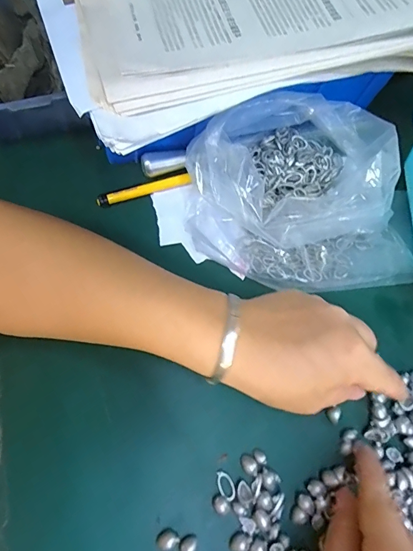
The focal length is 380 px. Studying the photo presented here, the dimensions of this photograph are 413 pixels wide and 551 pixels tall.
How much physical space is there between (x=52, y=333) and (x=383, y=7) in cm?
32.7

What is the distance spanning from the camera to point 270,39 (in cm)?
25.6

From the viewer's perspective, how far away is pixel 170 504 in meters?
0.277

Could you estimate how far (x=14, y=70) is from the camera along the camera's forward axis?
300mm

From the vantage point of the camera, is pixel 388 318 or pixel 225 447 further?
pixel 388 318

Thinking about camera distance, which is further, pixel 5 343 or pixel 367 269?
pixel 367 269

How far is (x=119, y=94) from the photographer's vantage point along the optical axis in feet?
0.777

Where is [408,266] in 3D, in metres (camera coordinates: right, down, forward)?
(0.173, -0.010, 0.346)

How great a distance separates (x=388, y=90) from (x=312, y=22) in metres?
0.185

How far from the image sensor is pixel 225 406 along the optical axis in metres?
0.297

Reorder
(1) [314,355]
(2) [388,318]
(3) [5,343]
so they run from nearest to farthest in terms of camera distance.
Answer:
1. (1) [314,355]
2. (3) [5,343]
3. (2) [388,318]

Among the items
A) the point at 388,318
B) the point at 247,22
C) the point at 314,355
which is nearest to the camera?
the point at 314,355

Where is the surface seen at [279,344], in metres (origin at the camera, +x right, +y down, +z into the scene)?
(0.042, 0.039, 0.237)

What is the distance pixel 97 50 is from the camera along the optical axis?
0.822 feet

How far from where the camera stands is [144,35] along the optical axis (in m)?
0.253

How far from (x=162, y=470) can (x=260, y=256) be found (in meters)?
0.173

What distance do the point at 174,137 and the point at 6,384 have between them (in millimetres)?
232

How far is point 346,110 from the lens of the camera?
315mm

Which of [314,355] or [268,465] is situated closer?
[314,355]

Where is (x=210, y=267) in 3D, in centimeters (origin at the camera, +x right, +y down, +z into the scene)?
(0.3, -0.9, 32.8)

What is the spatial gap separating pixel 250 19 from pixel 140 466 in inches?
12.89

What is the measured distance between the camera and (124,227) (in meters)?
0.325

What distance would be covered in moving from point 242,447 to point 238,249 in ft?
0.479
